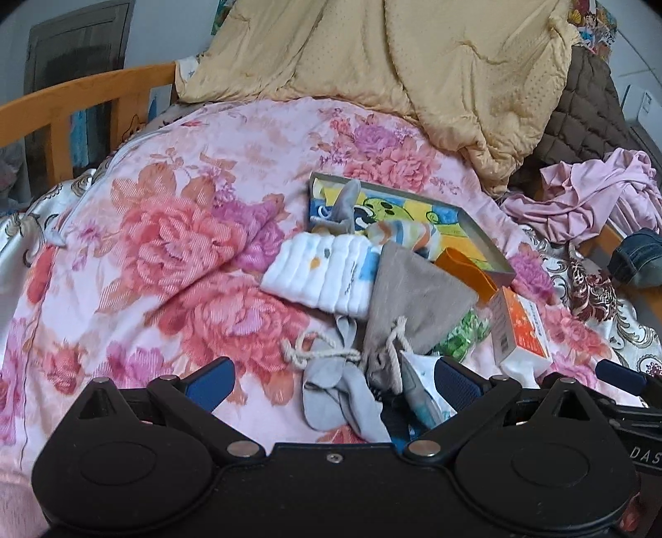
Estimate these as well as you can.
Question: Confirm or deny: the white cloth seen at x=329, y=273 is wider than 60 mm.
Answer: yes

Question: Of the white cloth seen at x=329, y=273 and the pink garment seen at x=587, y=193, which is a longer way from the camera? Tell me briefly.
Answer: The pink garment is farther.

